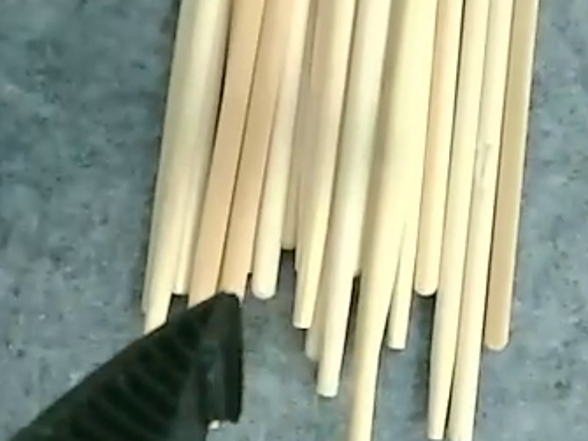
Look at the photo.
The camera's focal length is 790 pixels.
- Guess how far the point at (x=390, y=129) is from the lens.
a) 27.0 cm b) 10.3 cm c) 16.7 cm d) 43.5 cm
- c
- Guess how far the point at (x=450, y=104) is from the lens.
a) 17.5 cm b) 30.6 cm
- a
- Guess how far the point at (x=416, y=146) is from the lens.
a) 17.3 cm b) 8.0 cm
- a
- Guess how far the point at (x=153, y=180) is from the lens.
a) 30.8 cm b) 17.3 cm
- b
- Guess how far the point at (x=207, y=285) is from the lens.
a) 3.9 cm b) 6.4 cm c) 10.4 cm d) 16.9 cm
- d
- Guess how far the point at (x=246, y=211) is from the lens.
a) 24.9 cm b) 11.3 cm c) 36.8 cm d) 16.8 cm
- d
